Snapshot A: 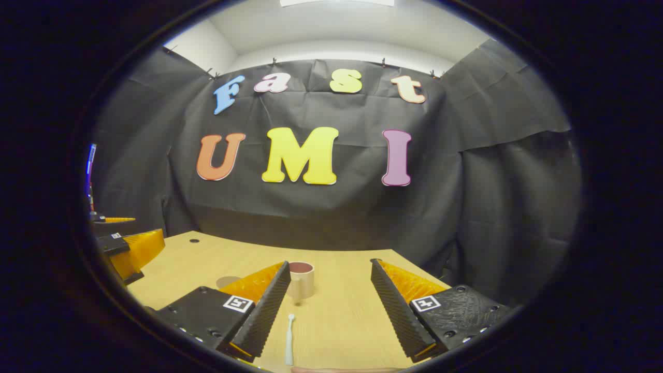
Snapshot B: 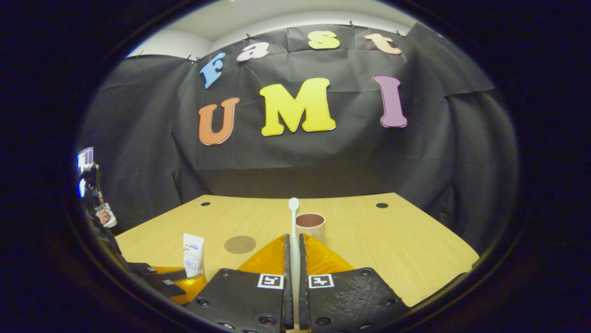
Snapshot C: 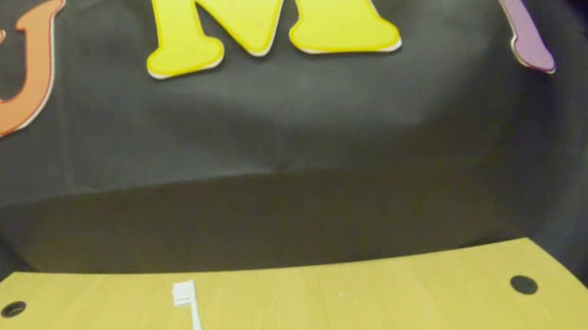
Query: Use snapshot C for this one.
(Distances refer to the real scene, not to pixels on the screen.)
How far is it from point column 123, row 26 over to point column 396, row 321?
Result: 0.628m
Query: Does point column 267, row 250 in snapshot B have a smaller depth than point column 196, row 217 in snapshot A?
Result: yes
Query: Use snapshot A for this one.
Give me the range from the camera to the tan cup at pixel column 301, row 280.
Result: 0.336m
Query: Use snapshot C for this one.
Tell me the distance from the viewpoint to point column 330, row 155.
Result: 0.424m
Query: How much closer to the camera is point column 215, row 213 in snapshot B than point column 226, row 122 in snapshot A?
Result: 0.208m
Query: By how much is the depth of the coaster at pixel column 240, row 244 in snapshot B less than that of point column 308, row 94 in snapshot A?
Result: 0.456m
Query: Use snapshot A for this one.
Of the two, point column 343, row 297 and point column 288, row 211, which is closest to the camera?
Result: point column 343, row 297
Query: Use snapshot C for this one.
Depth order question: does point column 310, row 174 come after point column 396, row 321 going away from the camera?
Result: yes
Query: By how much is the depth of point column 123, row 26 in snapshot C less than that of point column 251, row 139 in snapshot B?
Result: 0.323m
